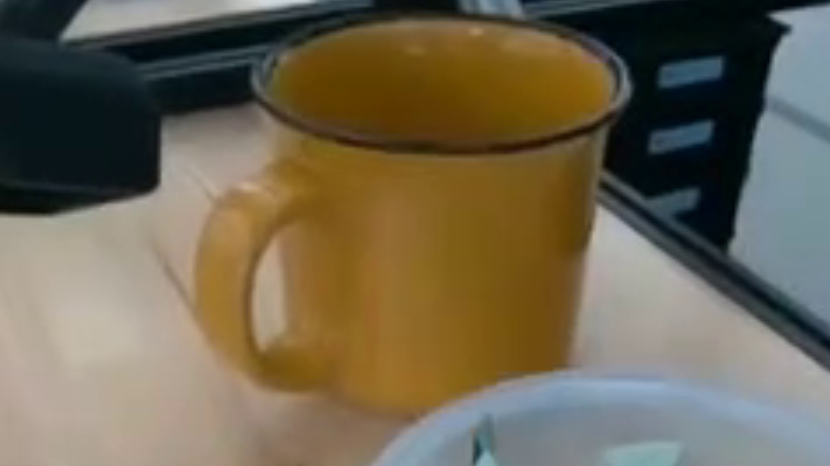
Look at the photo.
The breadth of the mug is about 4 in.
